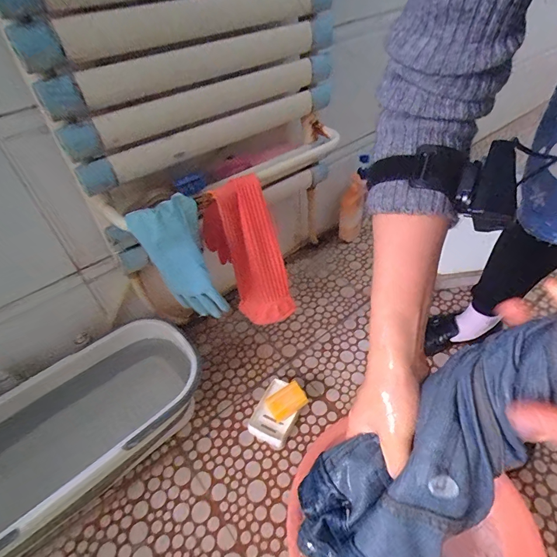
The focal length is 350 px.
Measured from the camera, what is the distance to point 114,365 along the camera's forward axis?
30.72 inches

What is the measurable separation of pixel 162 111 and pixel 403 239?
425mm

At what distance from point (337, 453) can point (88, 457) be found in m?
0.687

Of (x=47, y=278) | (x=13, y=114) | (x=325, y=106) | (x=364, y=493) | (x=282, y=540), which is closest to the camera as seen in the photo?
(x=364, y=493)

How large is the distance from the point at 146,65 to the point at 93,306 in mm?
512

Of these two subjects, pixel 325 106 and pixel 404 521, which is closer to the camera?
pixel 404 521

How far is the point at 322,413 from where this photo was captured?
768 mm

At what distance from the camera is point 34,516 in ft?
1.719

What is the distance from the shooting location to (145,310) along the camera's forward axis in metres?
0.872

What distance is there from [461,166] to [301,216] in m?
0.771

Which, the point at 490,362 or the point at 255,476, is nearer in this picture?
the point at 490,362

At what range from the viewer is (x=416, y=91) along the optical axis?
0.272 metres

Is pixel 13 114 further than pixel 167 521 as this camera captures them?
No

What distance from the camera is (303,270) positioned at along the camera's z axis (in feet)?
3.610

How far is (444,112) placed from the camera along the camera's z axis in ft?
0.892

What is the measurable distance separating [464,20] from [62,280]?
0.754 metres

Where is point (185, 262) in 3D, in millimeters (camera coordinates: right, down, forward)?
(-162, -28, 613)

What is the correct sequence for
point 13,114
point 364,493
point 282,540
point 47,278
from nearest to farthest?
1. point 364,493
2. point 13,114
3. point 282,540
4. point 47,278

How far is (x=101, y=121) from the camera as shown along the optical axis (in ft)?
1.664

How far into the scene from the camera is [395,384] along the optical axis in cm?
28.3

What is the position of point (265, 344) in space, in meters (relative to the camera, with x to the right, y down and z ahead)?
(-0.032, 0.170, 0.907)

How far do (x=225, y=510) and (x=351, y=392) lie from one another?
0.346 m

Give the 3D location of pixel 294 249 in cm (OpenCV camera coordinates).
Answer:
(5.3, -9.5, 115.5)
